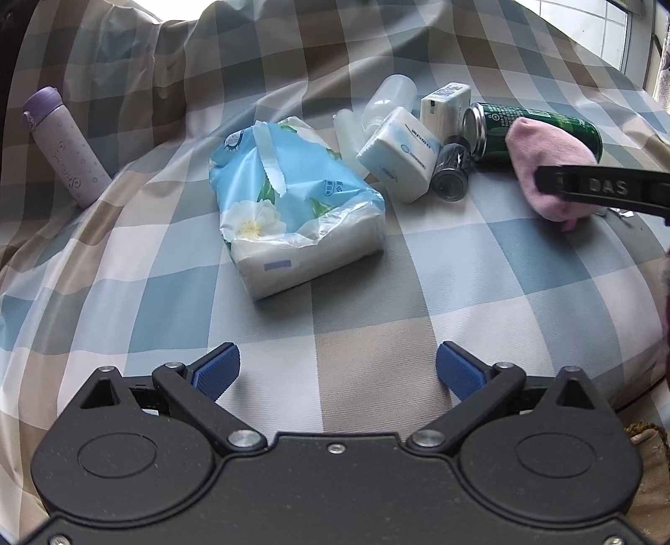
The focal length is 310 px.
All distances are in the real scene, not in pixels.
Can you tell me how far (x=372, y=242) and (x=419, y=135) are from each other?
106 mm

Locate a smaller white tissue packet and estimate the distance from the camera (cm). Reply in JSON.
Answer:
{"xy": [399, 152], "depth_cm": 19.3}

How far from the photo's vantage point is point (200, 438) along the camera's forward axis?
0.056 m

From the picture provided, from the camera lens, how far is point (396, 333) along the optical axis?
0.156 meters

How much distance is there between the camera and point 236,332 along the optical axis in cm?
16.6

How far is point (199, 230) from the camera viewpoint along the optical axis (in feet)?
0.741

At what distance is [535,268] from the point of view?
17.0cm

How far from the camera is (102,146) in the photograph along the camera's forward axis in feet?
1.110

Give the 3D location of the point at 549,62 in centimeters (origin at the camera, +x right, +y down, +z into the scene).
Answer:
(37.8, -37.6, 36.4)

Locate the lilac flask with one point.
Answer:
(63, 146)

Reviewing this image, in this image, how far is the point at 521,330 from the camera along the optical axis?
147mm

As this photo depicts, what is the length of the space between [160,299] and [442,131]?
261mm

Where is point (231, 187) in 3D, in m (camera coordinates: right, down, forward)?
(-0.065, -0.052, 0.178)

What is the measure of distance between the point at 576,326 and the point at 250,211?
0.200m

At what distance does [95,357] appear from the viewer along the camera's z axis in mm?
156

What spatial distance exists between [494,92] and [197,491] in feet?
1.627

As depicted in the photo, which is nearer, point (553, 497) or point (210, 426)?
point (553, 497)

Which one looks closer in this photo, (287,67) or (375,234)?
(375,234)

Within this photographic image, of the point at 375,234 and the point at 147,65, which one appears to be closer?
the point at 375,234
